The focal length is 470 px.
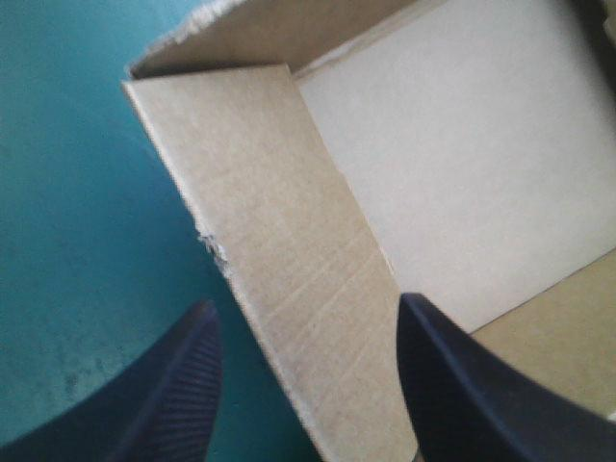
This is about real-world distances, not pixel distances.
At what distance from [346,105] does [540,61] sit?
0.375 feet

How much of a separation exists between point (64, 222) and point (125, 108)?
0.238 ft

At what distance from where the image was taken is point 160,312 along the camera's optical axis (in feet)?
0.886

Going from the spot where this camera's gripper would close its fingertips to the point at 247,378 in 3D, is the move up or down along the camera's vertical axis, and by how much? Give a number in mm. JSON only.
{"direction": "down", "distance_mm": 67}

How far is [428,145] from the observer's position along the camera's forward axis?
0.892 ft

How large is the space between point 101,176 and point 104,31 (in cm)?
8.1

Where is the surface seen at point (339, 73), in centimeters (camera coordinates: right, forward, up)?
(2.0, 26.9, 7.6)

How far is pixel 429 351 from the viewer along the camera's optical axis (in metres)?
0.094

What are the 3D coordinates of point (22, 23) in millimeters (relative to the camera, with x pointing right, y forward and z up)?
(-156, 267, 102)

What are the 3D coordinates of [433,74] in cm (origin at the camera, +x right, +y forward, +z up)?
(7.4, 27.2, 7.6)

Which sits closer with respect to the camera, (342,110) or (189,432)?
(189,432)

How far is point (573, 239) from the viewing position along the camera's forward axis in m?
0.277

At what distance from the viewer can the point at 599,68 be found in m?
0.278

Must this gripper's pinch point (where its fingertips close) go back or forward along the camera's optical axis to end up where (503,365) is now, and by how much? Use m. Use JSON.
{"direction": "back", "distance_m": 0.035}

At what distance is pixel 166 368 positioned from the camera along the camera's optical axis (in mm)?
85

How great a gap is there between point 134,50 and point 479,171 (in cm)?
20.7

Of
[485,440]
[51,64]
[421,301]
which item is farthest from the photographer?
[51,64]

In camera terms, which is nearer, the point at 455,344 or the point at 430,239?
the point at 455,344

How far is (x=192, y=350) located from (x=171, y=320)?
190 millimetres

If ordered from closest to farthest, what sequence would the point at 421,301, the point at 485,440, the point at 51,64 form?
the point at 485,440 < the point at 421,301 < the point at 51,64

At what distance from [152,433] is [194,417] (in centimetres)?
2.6

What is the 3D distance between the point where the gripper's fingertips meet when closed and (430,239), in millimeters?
168

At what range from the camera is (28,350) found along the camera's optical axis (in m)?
0.267

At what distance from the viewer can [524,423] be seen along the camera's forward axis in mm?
65

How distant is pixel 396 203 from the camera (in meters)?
0.271

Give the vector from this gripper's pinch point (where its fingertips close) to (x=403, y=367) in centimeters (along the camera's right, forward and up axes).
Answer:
(2.2, -0.7, -0.6)
